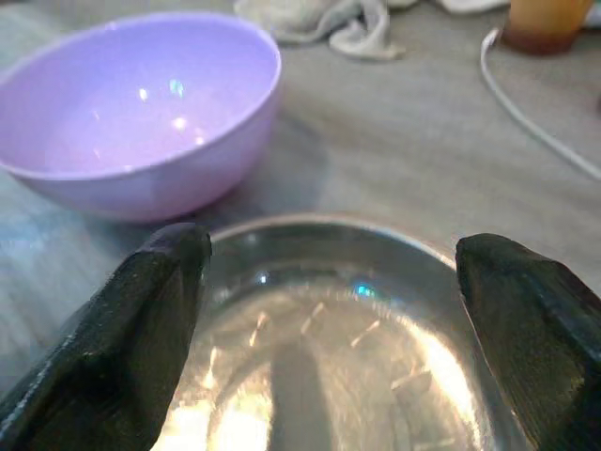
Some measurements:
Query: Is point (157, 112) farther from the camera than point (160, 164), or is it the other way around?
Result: point (157, 112)
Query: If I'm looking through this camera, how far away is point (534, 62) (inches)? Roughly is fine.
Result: 11
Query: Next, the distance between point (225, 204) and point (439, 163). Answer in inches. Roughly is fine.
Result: 5
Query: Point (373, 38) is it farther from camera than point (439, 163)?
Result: Yes.
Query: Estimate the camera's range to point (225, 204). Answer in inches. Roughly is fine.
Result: 8
